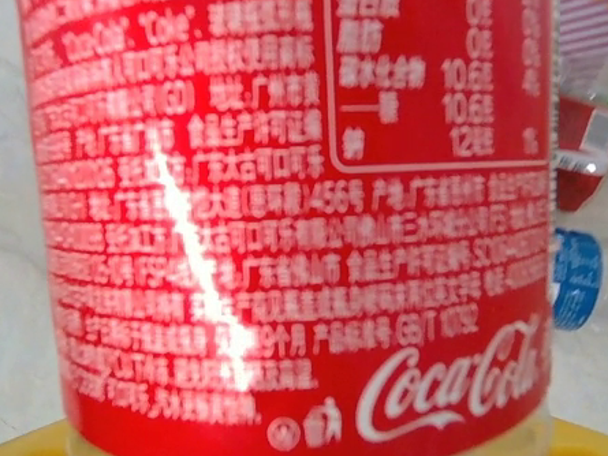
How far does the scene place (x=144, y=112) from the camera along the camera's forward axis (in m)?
0.06

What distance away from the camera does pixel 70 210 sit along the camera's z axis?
0.213ft

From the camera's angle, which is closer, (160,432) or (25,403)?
(160,432)

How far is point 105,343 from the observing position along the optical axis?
63 millimetres

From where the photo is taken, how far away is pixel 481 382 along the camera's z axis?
6.4 cm

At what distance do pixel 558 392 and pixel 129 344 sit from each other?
0.36 m

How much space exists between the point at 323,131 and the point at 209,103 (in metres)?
0.01

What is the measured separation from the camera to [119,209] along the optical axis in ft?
0.20

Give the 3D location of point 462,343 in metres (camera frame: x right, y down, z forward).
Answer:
(0.018, 0.013, 0.062)

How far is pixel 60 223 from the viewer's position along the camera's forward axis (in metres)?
0.07

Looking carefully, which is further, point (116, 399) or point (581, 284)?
point (581, 284)

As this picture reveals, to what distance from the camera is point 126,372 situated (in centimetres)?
6.2

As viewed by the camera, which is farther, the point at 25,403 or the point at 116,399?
the point at 25,403

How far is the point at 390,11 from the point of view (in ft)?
0.18

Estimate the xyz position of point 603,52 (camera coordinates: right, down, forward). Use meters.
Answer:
(0.228, -0.134, 0.405)

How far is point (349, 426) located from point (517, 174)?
36 mm

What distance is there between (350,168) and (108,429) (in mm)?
43

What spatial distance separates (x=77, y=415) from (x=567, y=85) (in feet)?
1.42

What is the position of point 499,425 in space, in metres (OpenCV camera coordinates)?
(0.024, 0.024, 0.066)

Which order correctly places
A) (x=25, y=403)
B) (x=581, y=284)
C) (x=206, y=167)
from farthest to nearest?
1. (x=25, y=403)
2. (x=581, y=284)
3. (x=206, y=167)

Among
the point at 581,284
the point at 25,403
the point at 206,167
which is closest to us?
the point at 206,167

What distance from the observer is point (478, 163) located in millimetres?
62
